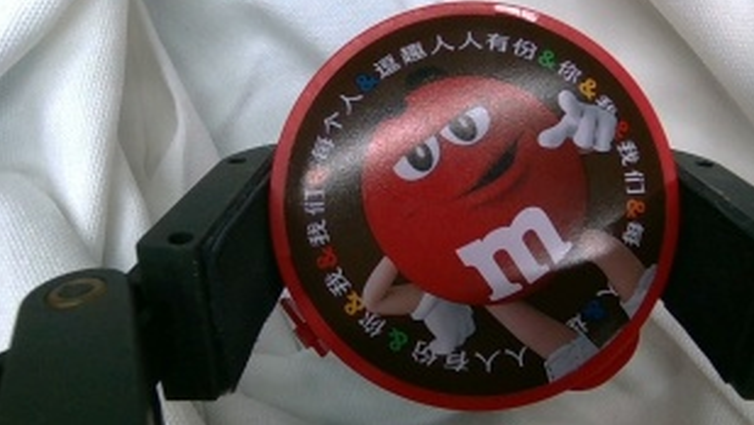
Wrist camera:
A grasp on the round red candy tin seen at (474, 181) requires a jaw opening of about 0.060 metres.
